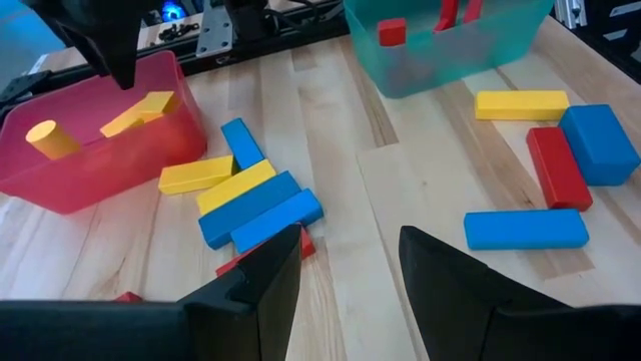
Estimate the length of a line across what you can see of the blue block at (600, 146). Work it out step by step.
Physical size: about 6.6 cm
Opposite edges: (581, 107), (620, 184)
Size in pixels = sqrt((620 - 581)^2 + (184 - 107)^2) = 86 px
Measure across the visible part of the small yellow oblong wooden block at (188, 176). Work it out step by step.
Physical size: about 7.7 cm
Opposite edges: (159, 182), (234, 168)
Size in pixels = sqrt((234 - 159)^2 + (182 - 168)^2) = 76 px
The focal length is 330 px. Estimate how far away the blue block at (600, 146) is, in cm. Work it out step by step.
Depth = focal length * physical size / size in pixels = 330 * 6.6 / 86 = 25.3 cm
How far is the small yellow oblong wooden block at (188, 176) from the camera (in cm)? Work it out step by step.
Depth = focal length * physical size / size in pixels = 330 * 7.7 / 76 = 33.4 cm
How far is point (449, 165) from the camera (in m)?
0.286
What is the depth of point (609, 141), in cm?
23.9
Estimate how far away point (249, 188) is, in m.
0.293
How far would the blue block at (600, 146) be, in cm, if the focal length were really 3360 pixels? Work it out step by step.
Depth = focal length * physical size / size in pixels = 3360 * 6.6 / 86 = 257.9 cm
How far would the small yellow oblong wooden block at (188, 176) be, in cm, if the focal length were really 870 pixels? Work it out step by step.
Depth = focal length * physical size / size in pixels = 870 * 7.7 / 76 = 88.1 cm
